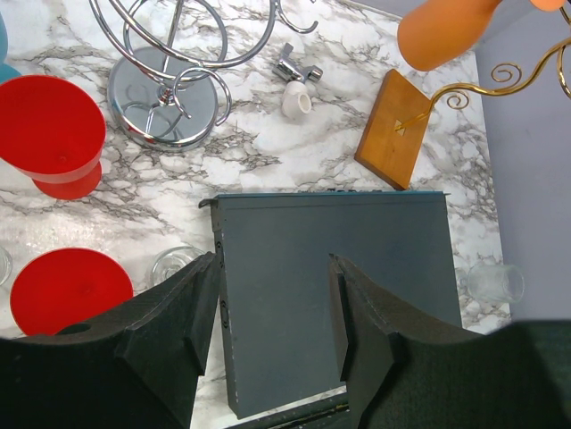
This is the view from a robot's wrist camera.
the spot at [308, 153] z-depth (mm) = 590
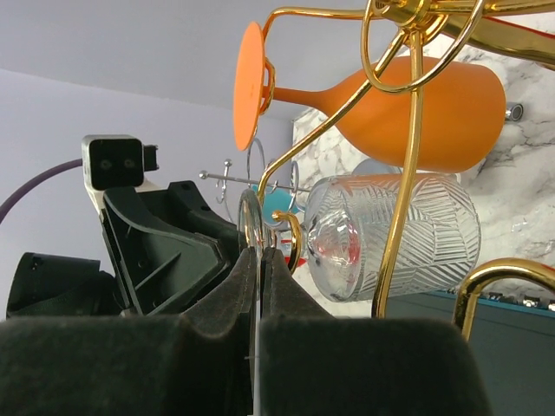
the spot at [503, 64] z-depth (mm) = 411
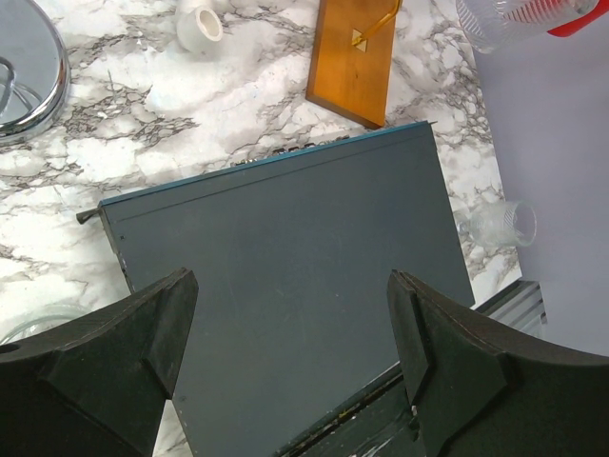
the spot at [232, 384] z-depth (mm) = 362
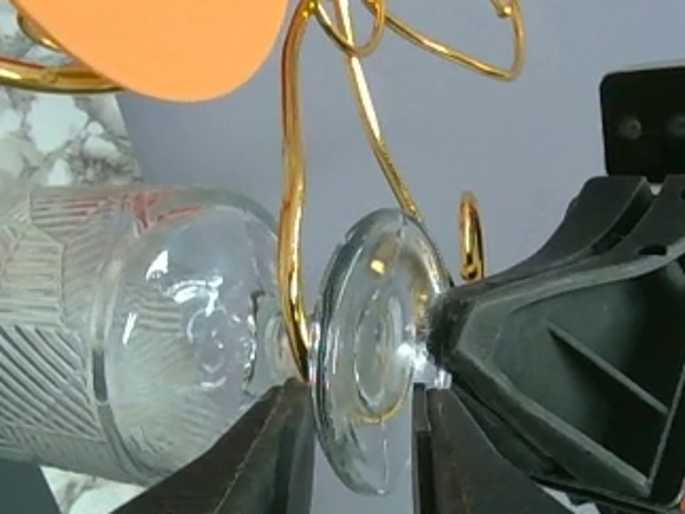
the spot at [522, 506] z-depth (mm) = 87
